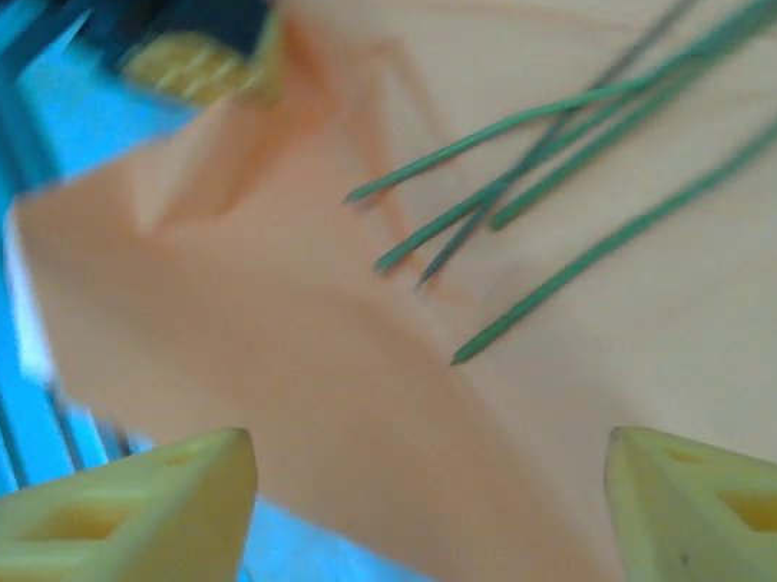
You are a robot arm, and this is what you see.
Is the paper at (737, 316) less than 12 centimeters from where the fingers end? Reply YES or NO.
NO

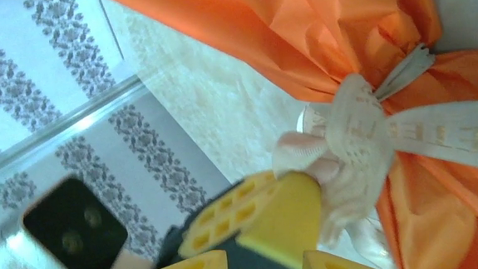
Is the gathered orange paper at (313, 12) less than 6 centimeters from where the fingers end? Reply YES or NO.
NO

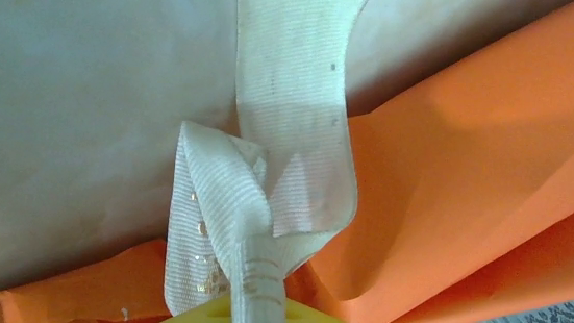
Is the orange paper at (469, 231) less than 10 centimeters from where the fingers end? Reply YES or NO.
YES

